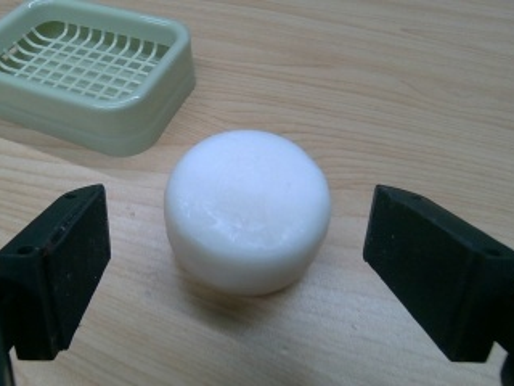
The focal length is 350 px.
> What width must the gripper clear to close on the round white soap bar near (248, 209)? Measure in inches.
2.4 inches
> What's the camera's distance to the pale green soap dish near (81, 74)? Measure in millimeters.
209 millimeters
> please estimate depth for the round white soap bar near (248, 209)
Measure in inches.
5.0 inches
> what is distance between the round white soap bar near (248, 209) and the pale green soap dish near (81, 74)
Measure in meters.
0.144 meters
